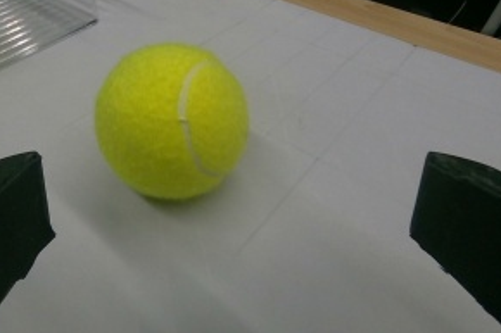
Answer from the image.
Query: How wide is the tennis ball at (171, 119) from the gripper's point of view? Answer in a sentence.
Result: I'd put it at 2.3 inches.
